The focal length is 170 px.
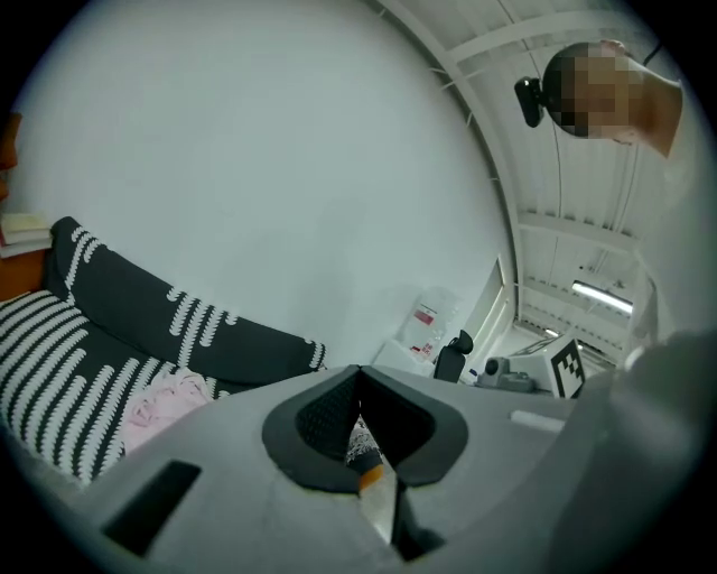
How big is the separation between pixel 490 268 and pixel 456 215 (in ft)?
4.195

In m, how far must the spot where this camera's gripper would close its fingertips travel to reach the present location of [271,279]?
0.709

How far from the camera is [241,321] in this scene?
64.8 cm

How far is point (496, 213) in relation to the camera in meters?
1.694

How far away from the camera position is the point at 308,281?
791mm

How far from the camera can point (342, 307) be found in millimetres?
930

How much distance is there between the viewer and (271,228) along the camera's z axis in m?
0.638

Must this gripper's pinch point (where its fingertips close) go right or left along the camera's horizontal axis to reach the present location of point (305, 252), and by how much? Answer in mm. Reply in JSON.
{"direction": "left", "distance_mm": 249}

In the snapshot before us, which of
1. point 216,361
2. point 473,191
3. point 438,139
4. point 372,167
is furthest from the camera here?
point 473,191

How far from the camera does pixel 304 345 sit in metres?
0.822

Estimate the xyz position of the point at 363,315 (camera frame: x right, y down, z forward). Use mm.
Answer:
(32, 187, 1025)

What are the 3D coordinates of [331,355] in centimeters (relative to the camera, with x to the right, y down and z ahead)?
(-16.7, 43.4, 98.5)

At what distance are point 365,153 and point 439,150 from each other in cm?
66.2

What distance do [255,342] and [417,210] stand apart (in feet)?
3.824

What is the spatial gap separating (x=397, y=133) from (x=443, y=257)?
0.949 meters

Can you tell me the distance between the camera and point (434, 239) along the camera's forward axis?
1164 mm

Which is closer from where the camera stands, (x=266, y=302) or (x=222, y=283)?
(x=222, y=283)

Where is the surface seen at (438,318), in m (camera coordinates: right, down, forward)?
(0.511, 0.215, 1.007)

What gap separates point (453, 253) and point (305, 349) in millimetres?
1363

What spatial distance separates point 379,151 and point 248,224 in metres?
0.744

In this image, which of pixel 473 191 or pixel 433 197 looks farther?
pixel 473 191

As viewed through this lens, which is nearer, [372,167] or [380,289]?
[372,167]

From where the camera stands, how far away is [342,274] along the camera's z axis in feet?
2.855

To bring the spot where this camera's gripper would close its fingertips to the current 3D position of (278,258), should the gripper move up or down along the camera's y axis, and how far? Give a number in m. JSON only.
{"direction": "up", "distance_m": 0.170}

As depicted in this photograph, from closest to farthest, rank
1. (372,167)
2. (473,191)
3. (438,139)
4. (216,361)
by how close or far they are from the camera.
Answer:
1. (216,361)
2. (372,167)
3. (438,139)
4. (473,191)

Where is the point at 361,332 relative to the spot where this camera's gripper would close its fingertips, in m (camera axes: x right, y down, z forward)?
(0.011, 0.249, 0.948)

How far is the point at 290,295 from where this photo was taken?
2.504 feet
